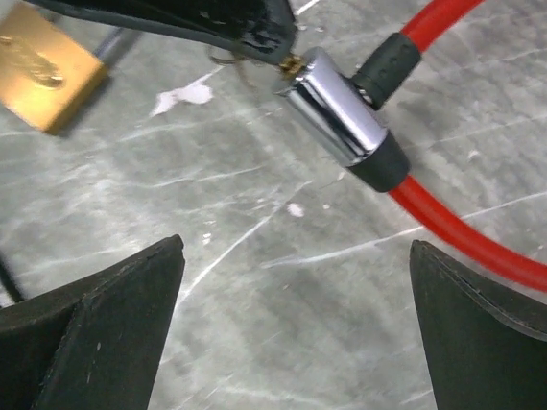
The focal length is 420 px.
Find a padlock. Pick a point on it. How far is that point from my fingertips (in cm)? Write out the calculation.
Where the fingertips would meet: at (294, 250), depth ≈ 14.9 cm
Padlock: at (30, 64), depth ≈ 20.3 cm
Forward = object depth - fingertip depth = 20.3 - 14.9 = 5.4 cm
Right of the fingertips ≈ -13.2 cm
Down from the fingertips ≈ -8.4 cm
Total distance = sqrt(forward^2 + right^2 + down^2) = sqrt(5.4^2 + (-13.2)^2 + (-8.4)^2) = 16.6 cm
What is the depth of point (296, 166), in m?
0.212
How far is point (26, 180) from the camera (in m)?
0.212
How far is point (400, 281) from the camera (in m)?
0.205
